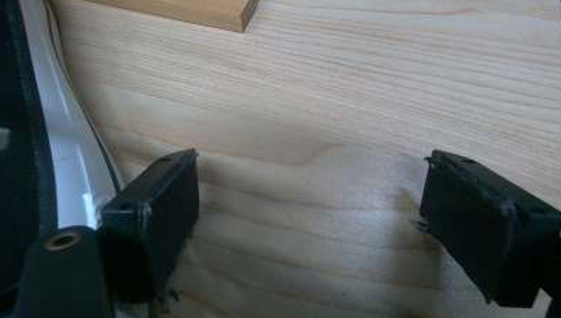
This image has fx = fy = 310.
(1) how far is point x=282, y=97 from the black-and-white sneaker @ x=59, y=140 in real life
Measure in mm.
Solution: 80 millimeters.
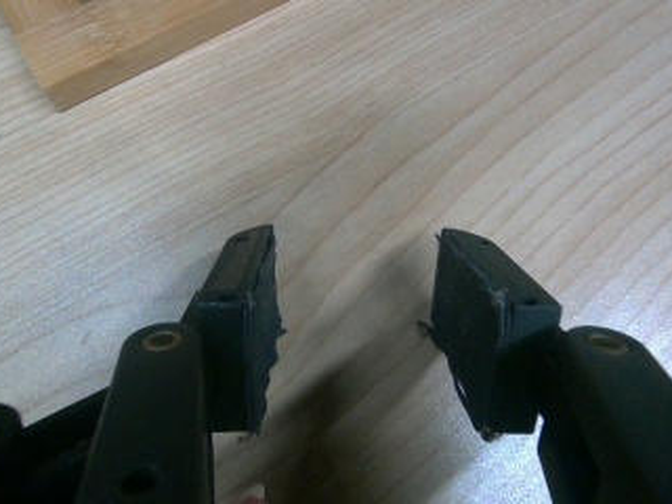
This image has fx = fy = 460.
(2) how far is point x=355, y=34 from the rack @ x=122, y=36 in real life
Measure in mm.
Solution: 66 millimeters.
